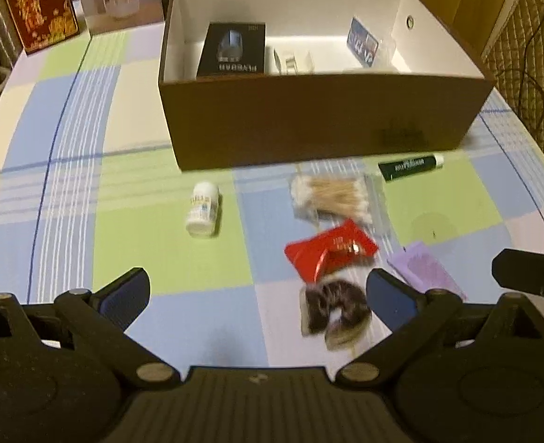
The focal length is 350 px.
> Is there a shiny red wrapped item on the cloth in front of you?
Yes, there is.
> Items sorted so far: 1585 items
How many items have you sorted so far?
I have sorted 1585 items so far.
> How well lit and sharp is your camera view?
Bright and fairly sharp.
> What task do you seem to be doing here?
I seem to be picking up small items from the table, probably to put them in the open box.
> What's the range from the camera to the black carton seen at (x=232, y=50) in cm? Just the number.
39.4
